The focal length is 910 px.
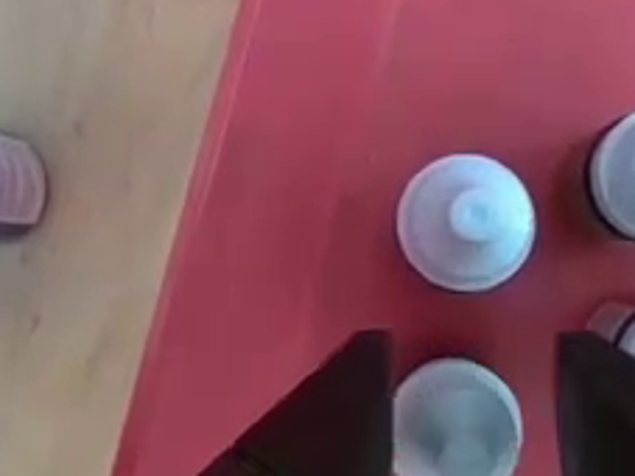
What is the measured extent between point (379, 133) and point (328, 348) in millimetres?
36

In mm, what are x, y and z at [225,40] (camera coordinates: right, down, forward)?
(-15, -33, 153)

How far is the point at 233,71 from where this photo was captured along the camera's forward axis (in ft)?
0.501

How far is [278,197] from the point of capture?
0.151 meters

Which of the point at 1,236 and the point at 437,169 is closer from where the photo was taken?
the point at 437,169

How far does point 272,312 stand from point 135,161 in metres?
0.034

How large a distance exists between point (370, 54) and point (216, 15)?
0.087 ft

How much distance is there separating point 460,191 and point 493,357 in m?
0.051

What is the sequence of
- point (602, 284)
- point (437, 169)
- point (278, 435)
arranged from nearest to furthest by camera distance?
point (278, 435) → point (437, 169) → point (602, 284)

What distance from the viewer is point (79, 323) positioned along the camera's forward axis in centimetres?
15.4

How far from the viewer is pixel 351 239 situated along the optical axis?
5.92 inches

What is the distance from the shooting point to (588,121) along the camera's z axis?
5.82 inches

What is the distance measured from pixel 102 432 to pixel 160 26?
0.221ft

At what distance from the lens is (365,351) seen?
9.8cm

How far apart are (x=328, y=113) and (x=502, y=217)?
5.4 cm

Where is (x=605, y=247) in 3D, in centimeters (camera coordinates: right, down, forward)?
(4.8, 0.2, 14.7)

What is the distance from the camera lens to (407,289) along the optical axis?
0.149m

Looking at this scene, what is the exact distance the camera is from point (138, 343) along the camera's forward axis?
15.3cm

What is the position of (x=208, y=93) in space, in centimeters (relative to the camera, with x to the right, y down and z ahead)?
(-1.8, -2.4, 15.3)

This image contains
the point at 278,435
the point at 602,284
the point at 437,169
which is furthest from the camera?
the point at 602,284

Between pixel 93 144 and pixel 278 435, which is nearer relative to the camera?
pixel 278 435

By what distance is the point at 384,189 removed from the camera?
0.150 metres

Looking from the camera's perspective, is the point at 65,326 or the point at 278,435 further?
the point at 65,326
